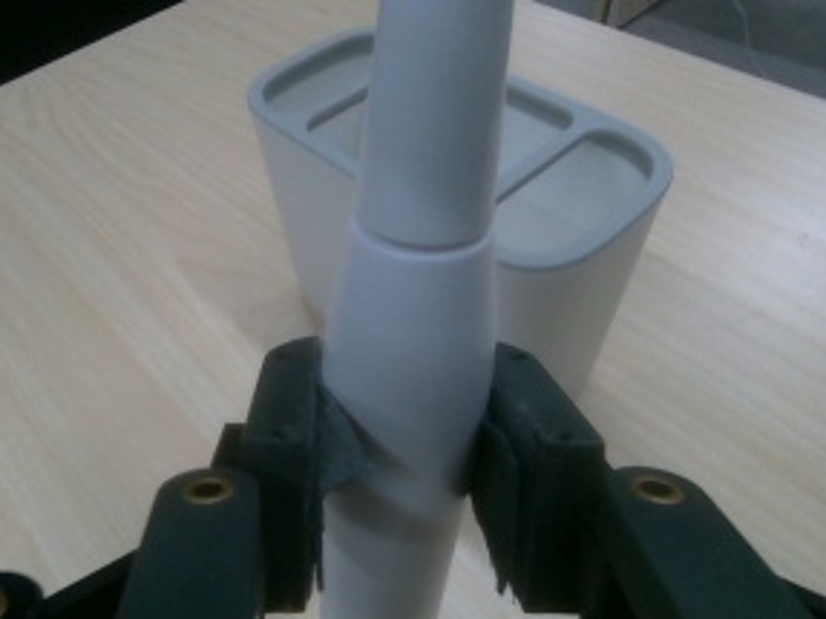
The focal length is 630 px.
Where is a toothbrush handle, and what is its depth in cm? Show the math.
Position in the image: (413, 346)
Edges: (323, 340), (493, 349)
Apparent span = sqrt((493 - 323)^2 + (349 - 340)^2) = 170 px
True span ≈ 2.3 cm
Distance from the camera = focal length * true span / apparent span = 630 * 2.3 / 170 = 8.5 cm
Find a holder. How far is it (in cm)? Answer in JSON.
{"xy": [574, 260], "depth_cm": 17.0}
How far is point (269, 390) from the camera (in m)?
0.09
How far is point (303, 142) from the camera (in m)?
0.22
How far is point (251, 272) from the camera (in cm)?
34.1
